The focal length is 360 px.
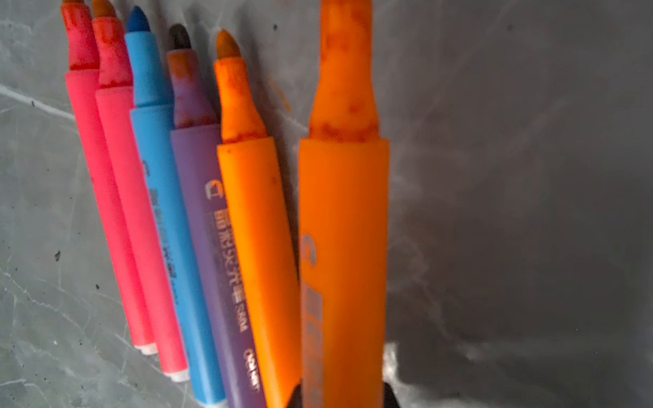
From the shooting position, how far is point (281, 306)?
0.329 feet

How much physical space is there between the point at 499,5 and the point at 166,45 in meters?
0.095

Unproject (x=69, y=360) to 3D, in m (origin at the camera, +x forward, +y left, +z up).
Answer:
(0.217, 0.149, -0.085)

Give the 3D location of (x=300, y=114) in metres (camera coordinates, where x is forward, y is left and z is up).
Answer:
(0.095, 0.006, 0.023)

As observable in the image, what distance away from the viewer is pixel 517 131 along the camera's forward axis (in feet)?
0.234

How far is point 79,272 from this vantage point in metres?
0.182

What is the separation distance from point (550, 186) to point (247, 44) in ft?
0.266

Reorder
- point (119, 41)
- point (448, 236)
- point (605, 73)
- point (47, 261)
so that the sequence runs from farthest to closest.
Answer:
point (47, 261) → point (119, 41) → point (448, 236) → point (605, 73)

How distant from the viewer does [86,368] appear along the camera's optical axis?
20.7cm

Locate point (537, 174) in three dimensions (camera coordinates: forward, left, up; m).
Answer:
(0.071, -0.043, 0.006)

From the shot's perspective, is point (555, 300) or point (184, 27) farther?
point (184, 27)

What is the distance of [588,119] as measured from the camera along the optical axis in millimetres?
65

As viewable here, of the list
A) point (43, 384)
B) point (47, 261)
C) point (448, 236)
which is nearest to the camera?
point (448, 236)

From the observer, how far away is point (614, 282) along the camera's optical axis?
2.73 inches

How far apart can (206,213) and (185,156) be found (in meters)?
0.016

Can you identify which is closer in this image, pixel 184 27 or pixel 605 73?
pixel 605 73

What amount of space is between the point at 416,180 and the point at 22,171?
201 millimetres

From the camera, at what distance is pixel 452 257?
0.084 meters

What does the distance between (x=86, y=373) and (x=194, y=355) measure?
5.20 inches

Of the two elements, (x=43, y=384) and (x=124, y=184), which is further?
(x=43, y=384)

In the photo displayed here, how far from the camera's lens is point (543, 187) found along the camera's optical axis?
71 millimetres

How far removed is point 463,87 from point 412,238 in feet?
0.115

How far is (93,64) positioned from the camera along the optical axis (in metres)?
0.120
